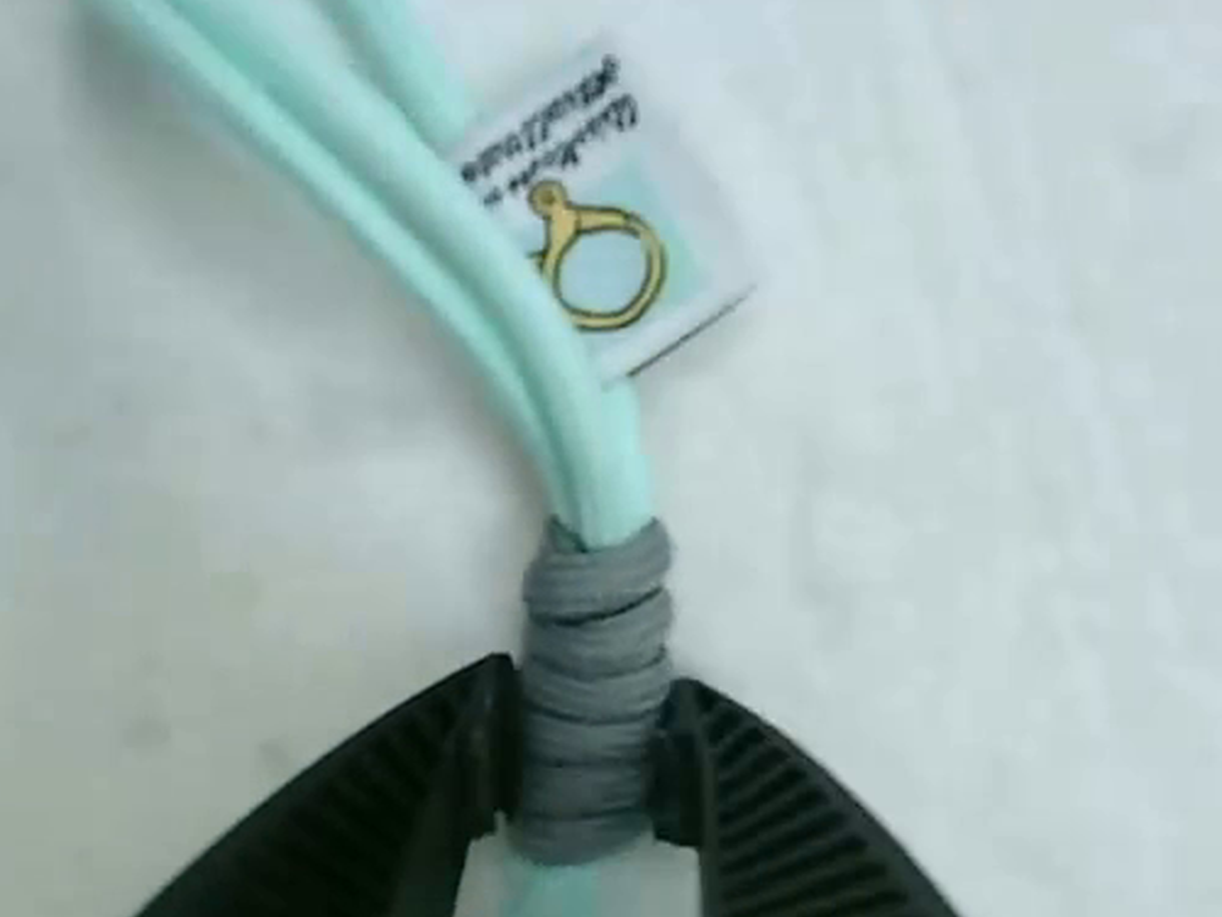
Prompt: I need the width of the gold clasp. In cm, please. Leave out the unit.
Response: 1.3

Prompt: Check the length of the gold clasp. In cm, please. Leave out the unit.
Response: 1.8

Prompt: Estimate depth: the gold clasp. In cm, please. Leave out the unit.
Response: 12.8

